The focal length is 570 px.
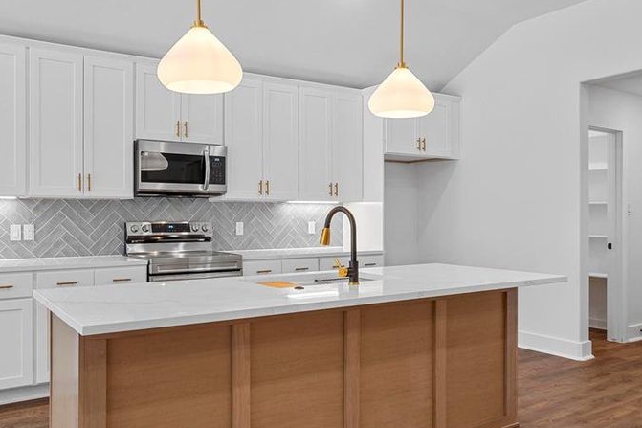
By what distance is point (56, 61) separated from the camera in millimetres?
3996

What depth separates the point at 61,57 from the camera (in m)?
4.01

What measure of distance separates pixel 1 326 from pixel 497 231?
437 cm

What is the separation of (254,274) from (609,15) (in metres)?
3.58

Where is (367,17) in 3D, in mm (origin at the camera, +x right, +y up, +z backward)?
(386, 1628, -4800)

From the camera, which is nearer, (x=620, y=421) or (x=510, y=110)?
(x=620, y=421)

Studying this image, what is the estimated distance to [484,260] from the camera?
585 cm

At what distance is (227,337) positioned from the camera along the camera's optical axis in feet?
7.56

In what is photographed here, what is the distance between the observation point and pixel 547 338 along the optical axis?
5295 millimetres

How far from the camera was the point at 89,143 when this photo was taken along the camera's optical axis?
13.5 feet

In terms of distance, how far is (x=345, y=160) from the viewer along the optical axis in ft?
18.2

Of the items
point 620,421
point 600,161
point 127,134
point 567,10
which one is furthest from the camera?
point 600,161

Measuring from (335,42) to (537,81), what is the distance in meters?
1.89

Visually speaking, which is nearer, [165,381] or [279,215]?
[165,381]

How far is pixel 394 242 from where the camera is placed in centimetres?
643

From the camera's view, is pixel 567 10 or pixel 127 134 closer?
pixel 127 134

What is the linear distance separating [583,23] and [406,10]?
4.98 feet

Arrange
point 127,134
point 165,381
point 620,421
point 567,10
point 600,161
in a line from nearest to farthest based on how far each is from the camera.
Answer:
1. point 165,381
2. point 620,421
3. point 127,134
4. point 567,10
5. point 600,161

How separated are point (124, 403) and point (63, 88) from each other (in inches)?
109

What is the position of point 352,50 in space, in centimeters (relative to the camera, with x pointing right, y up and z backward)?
(28, 148, -522)

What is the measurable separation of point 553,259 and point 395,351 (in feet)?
9.62

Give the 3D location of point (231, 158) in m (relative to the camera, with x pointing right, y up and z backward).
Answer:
(-0.76, 0.47, -4.83)

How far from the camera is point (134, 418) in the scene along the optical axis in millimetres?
2088
